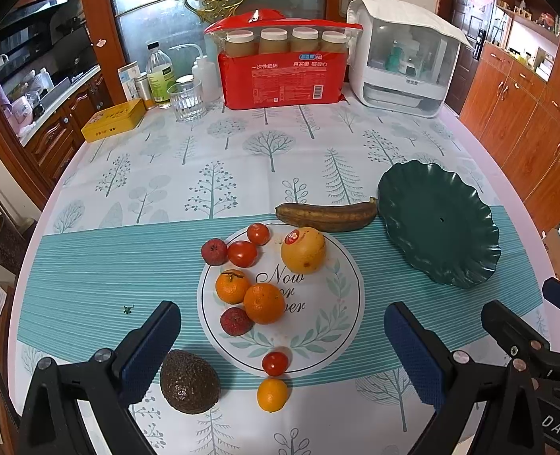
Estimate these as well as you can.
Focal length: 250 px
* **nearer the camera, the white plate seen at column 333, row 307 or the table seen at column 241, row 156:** the white plate
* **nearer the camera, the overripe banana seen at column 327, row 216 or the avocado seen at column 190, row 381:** the avocado
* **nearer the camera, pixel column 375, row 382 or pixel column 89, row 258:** pixel column 375, row 382
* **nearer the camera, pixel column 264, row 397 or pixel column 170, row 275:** pixel column 264, row 397
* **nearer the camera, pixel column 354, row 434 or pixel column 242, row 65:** pixel column 354, row 434
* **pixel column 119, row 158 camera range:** 45 centimeters
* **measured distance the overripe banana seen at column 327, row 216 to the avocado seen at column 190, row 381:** 24 centimeters
